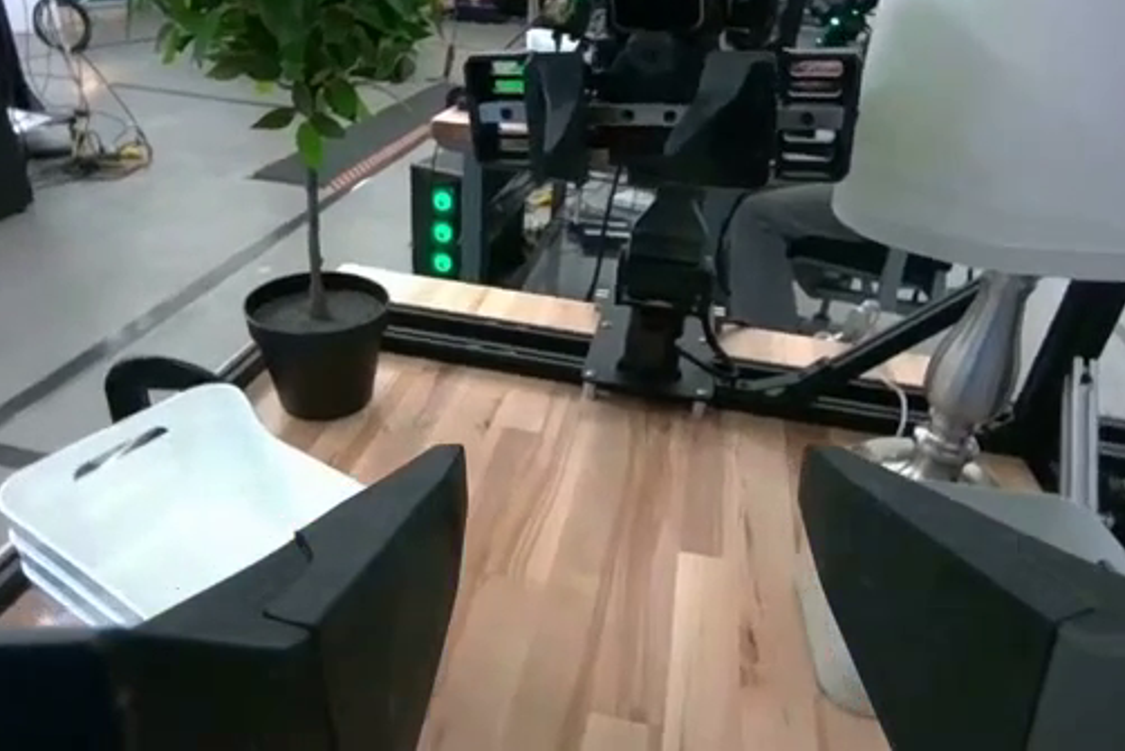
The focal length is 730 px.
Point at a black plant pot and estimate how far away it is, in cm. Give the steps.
Pixel: (317, 348)
Endpoints: (317, 270), (317, 420)
Size in pixels = 420 - 270 = 150 px
True size ≈ 13.1 cm
Distance from the camera = focal length · true size / size in pixels = 730 · 13.1 / 150 = 63.8 cm
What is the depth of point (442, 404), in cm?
68.4
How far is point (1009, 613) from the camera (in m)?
0.063
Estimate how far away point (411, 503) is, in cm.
8.1
